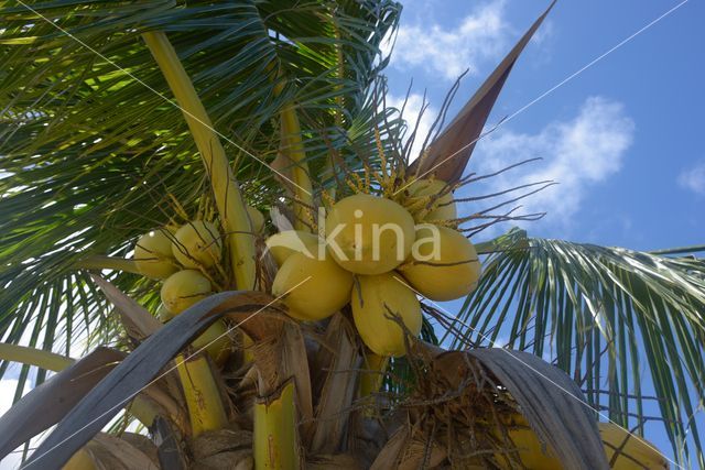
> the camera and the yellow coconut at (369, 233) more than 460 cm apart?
No.
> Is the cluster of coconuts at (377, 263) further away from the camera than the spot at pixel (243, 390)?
No.
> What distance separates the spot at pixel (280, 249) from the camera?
About 237.7 cm.
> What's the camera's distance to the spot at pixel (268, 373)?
About 231.4 cm.
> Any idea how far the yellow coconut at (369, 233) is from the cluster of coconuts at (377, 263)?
About 6.5 cm.
